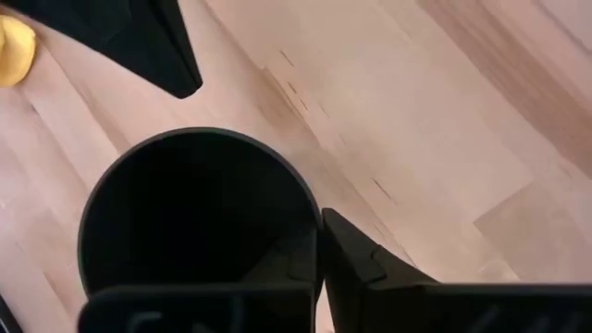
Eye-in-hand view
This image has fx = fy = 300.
The z-distance from the camera to the spot at pixel <268, 135> is 0.229 m.
The z-distance from the camera to the spot at pixel <585, 65> is 0.184 m.
The z-distance from the camera to the spot at pixel <368, 33> is 0.212 m.
The z-distance from the camera to the spot at pixel <319, 159> is 0.221 m.
